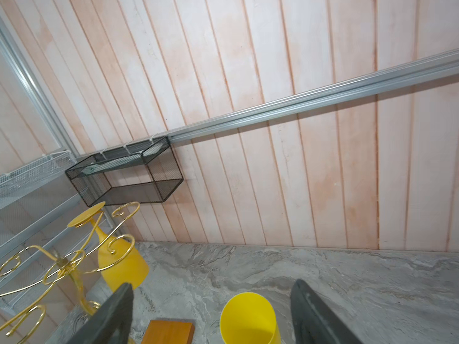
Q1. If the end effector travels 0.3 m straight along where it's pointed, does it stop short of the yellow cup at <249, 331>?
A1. No.

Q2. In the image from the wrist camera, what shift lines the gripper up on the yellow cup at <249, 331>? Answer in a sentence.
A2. Lining up the fingers on the yellow cup at <249, 331> means moving them 0.066 m to the right and 0.285 m down.

